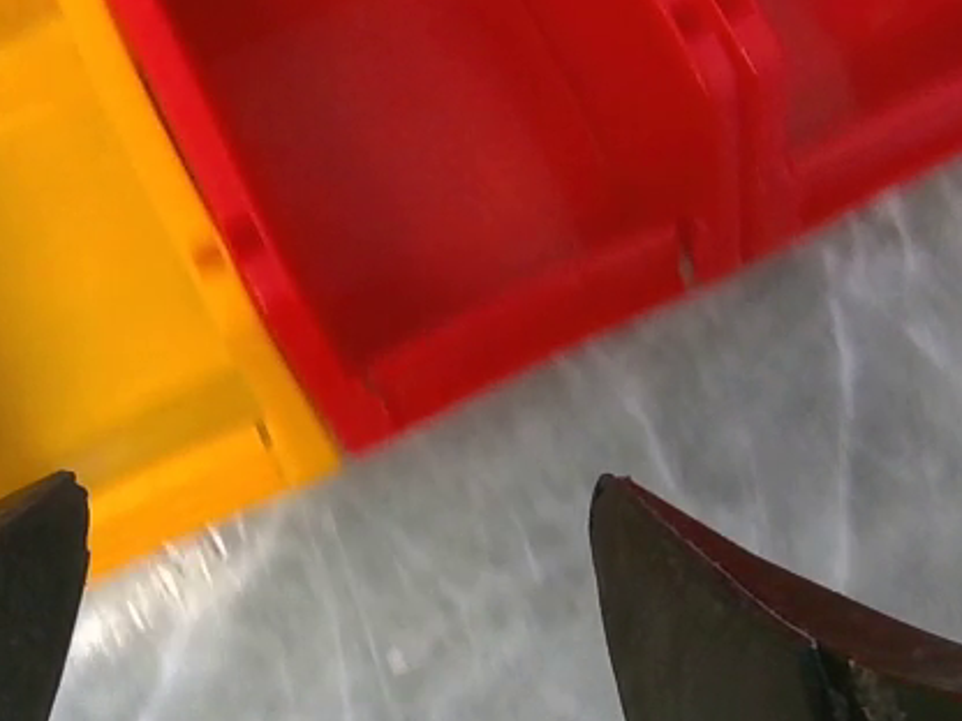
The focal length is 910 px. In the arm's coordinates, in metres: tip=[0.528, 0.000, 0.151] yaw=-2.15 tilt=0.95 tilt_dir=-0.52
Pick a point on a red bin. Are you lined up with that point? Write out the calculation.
Red bin: pixel (440, 75)
Going straight down, the gripper lands at: (392, 476)
Offset right in the image ≈ 0.015 m
Offset up in the image ≈ 0.123 m
Image right, in the arm's axes = (cos(yaw), sin(yaw)) = (cos(-2.15), sin(-2.15)) = (-0.547, -0.837)
Image up, in the arm's axes = (-sin(yaw), cos(yaw)) = (0.837, -0.547)
Move = offset right × image right + offset up × image up = 0.015 × (-0.547, -0.837) + 0.123 × (0.837, -0.547) = (0.095, -0.080) m
Target = tip + move = (0.528, 0.000) + (0.095, -0.080) = (0.623, -0.080) m
Distance to move = √(0.095² + (-0.080)²) = 0.124 m
Lined up (within 0.02 m)? 0.124 ≥ 0.02, so no
